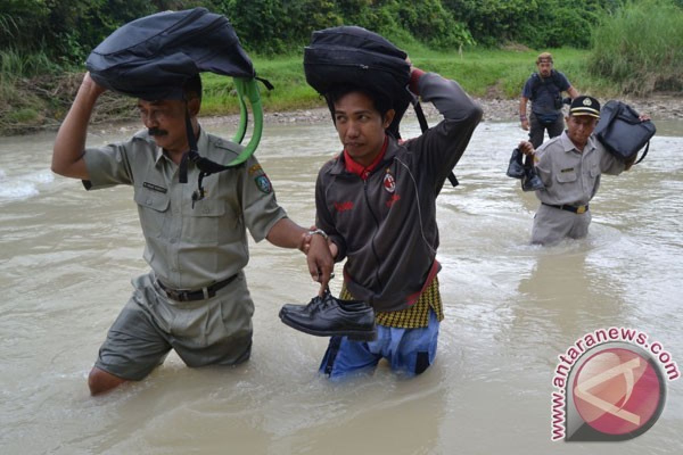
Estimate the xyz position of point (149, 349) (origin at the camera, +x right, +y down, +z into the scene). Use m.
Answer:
(-0.89, 0.57, 3.04)

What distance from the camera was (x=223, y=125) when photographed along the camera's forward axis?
53.2ft

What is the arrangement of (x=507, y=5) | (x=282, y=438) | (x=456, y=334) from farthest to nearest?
(x=507, y=5), (x=456, y=334), (x=282, y=438)

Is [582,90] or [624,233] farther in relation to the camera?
[582,90]

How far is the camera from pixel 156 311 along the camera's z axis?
302 cm

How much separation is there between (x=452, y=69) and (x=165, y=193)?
2237cm

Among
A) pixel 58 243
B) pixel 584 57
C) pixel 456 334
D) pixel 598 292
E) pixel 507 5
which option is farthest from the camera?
pixel 507 5

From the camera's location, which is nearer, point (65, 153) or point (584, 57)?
point (65, 153)

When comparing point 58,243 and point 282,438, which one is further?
point 58,243

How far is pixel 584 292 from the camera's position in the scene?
172 inches

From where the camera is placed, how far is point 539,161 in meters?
5.31

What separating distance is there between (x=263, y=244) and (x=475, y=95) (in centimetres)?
1792

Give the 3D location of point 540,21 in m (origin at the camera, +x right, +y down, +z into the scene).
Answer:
(10.02, -10.33, 32.91)

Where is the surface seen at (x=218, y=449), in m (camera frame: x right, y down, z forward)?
(-0.49, 0.89, 2.64)

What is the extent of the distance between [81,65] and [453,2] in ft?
61.4

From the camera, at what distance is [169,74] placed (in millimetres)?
2512

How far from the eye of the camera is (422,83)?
2.79 metres

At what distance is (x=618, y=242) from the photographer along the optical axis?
561 centimetres

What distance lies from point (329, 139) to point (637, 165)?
20.9 ft

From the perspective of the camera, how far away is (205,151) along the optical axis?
288 cm

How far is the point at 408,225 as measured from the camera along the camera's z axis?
9.33 feet

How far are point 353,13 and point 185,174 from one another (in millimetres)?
25585

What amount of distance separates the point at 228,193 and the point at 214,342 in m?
0.70
